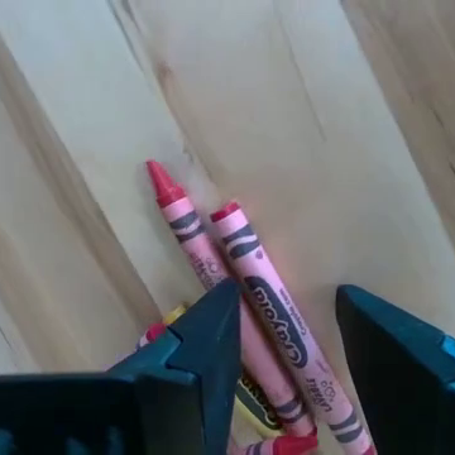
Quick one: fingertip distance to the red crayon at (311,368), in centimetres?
Around 1.9 cm to the red crayon at (311,368).
